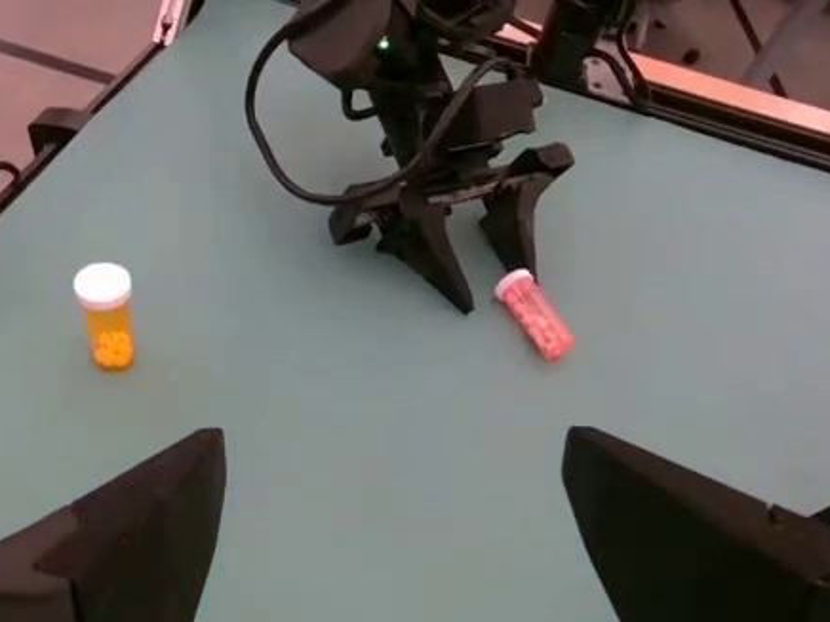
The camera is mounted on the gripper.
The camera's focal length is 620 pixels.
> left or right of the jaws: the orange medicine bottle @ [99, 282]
left
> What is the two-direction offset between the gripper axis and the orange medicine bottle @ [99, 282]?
124 mm to the left / 20 mm down
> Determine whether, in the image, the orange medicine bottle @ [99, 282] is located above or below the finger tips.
above
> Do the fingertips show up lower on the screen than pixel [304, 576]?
no
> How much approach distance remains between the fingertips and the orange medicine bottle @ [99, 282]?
around 193 mm
